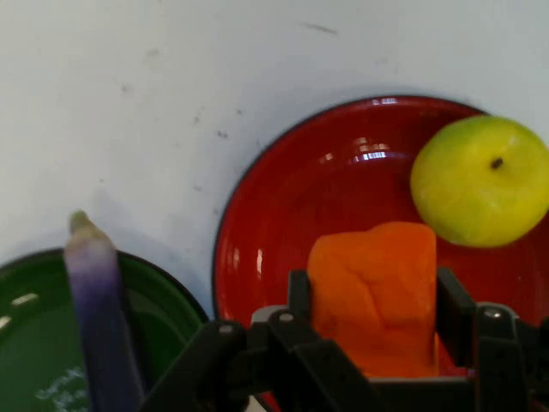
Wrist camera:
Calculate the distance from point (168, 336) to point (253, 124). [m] 0.17 metres.
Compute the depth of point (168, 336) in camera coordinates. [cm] 35 centimetres.
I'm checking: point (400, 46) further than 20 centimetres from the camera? Yep.
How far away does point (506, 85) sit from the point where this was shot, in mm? 397 millimetres.
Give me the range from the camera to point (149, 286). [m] 0.35 metres.
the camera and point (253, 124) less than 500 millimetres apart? Yep.
